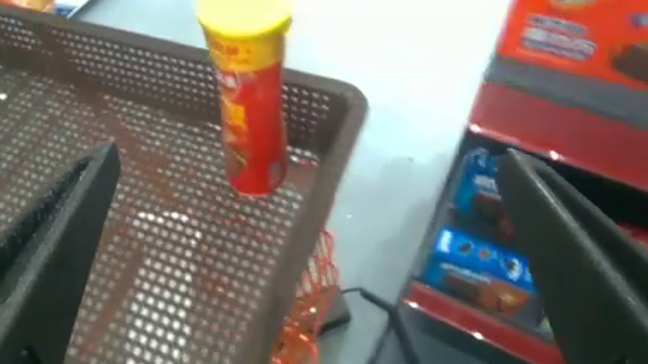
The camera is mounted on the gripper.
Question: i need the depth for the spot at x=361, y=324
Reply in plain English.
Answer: 116.8 cm or so.

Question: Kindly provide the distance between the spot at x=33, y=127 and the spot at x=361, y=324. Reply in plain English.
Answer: Looks like 86.4 cm.

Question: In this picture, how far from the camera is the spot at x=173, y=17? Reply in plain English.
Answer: The camera is 193.9 cm from the spot at x=173, y=17.

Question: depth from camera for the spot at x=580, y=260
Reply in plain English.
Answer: It's roughly 9.7 cm from the lens.

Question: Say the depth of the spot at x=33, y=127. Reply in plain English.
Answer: Estimated at 53.1 cm.

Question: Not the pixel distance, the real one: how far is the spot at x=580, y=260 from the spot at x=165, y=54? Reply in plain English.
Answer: Around 48.6 cm, point to point.

